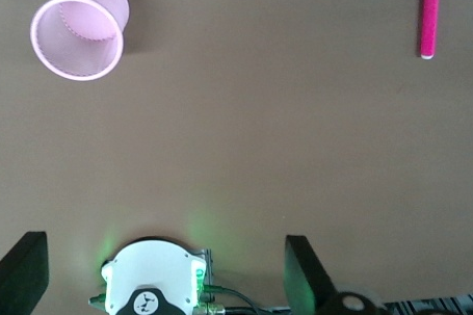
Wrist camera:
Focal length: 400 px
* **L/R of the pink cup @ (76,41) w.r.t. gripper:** left
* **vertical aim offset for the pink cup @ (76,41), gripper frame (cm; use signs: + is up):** 11.3
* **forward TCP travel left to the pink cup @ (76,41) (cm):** 32.9
